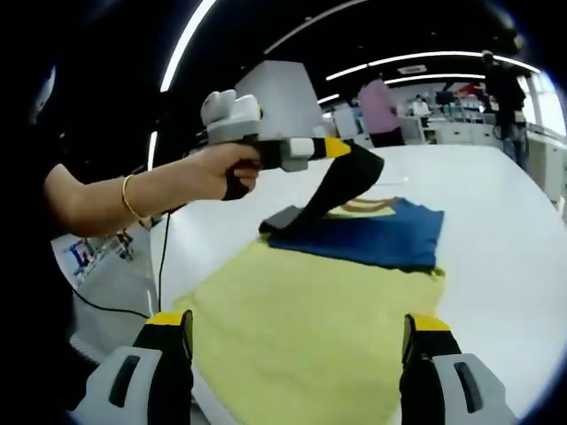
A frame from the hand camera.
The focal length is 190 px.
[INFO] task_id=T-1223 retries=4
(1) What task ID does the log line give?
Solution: T-1223
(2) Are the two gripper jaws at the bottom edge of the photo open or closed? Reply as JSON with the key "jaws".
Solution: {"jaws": "open"}
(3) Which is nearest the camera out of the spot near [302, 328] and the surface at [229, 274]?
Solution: spot near [302, 328]
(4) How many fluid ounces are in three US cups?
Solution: Three US cups are 24 US fluid ounces.
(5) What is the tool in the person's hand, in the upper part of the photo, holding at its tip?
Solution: A piece of black cloth
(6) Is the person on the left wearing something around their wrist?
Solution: Yes, a bracelet
